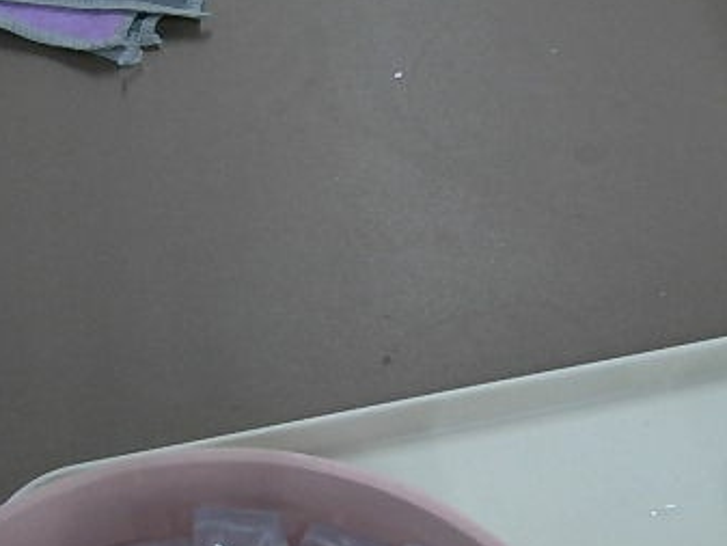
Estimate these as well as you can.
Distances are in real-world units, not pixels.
A straight line from point (188,72) to point (242,119) would be 0.033 m long.
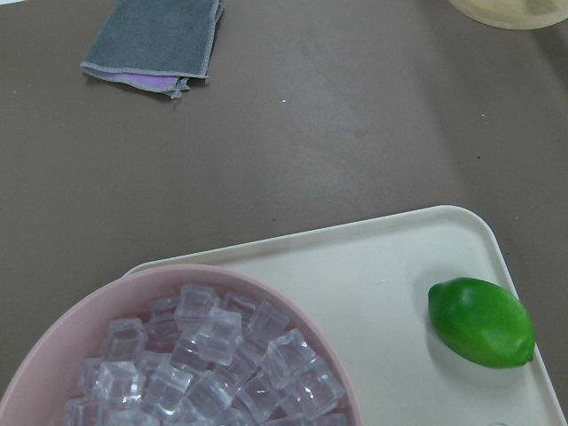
A straight line from point (335,126) to point (191,82) would be 0.155 m long.
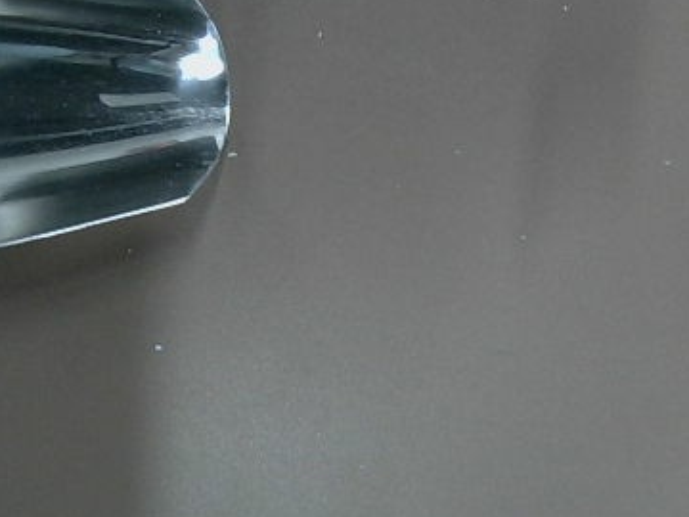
A straight line from point (320,62) to point (257,180) would be 0.045 m long.
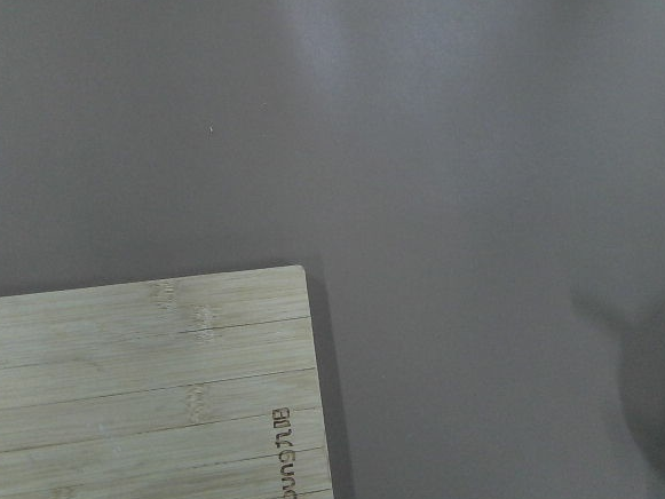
A straight line from point (492,52) to point (211,252) would be 0.262 m long.
